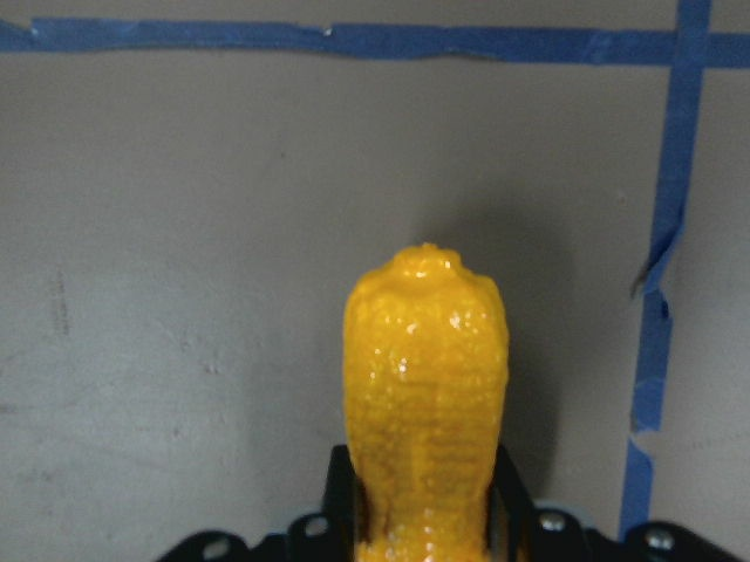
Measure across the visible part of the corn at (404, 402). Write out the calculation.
Physical span ~ 4.0 cm
Edge pixels: (345, 402), (504, 402)
Span in pixels = 504 - 345 = 159 px
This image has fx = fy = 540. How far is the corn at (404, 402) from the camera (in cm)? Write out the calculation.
Distance = focal length * physical span / span in pixels = 540 * 4.0 / 159 = 13.6 cm
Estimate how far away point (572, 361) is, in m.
0.175
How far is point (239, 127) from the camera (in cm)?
16.3
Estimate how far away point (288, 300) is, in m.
0.173
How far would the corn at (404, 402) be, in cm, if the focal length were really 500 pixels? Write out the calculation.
Distance = focal length * physical span / span in pixels = 500 * 4.0 / 159 = 12.6 cm
